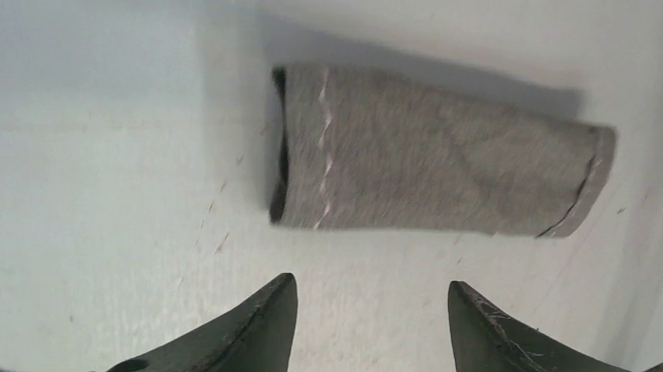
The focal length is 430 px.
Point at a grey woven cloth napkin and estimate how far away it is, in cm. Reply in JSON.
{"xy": [413, 156], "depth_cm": 23.7}
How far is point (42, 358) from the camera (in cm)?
19.3
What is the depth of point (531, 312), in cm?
40.3
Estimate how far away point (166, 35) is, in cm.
17.9
